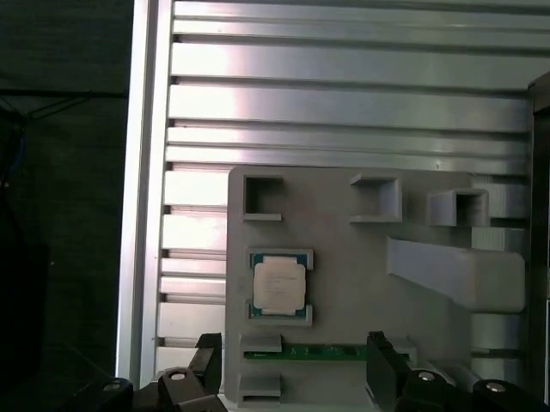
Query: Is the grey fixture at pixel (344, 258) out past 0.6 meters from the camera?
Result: no
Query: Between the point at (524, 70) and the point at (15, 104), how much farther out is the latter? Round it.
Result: 0.78 meters
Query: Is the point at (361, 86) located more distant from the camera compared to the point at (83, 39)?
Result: no
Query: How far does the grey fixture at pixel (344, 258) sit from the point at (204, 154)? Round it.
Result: 0.16 meters
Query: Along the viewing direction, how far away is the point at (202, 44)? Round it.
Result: 0.32 meters
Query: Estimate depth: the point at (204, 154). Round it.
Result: 0.31 meters
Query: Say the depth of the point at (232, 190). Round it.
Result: 0.31 meters
